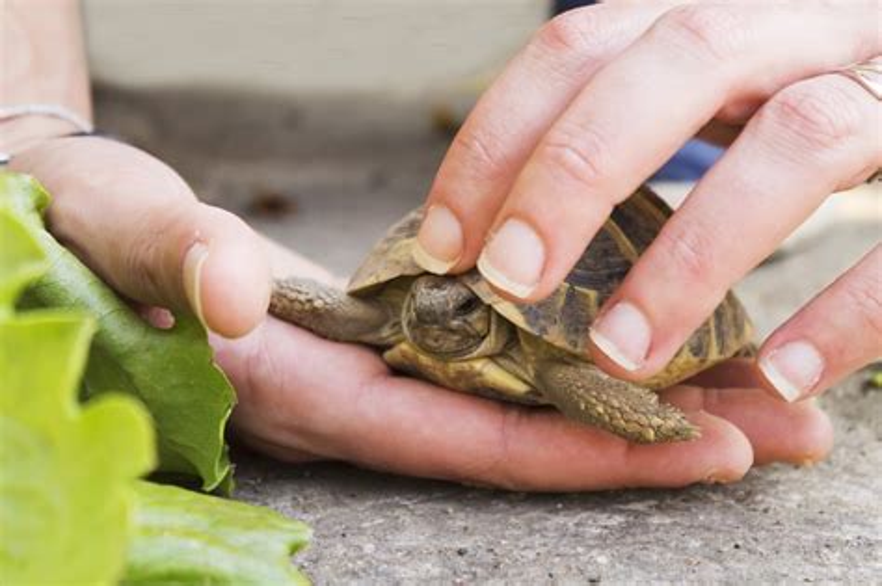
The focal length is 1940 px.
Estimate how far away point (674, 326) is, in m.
0.324
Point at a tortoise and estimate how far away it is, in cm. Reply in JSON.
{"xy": [516, 332], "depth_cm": 37.8}
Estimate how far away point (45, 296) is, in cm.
32.4
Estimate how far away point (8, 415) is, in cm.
23.5
